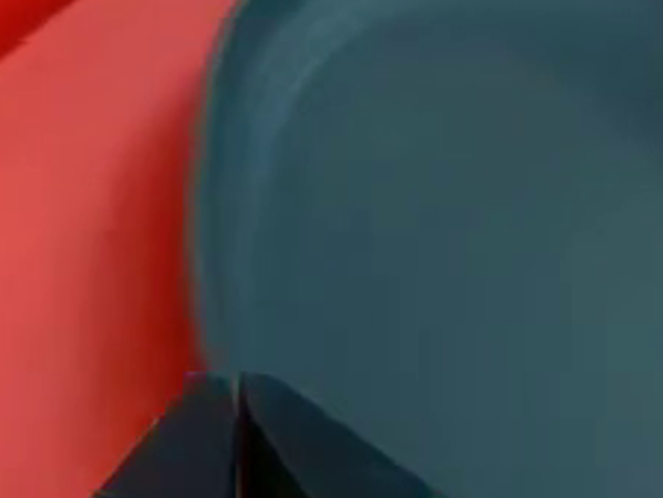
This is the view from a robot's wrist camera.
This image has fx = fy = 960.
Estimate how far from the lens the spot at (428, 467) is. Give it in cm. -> 21.0 cm or so.
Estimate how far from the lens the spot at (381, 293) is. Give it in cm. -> 22.0 cm or so.
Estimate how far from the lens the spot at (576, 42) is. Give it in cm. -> 28.2 cm or so.
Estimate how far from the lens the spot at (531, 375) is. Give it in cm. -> 23.4 cm or so.
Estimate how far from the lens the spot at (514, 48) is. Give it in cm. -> 27.1 cm or so.
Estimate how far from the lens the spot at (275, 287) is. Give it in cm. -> 20.5 cm or so.
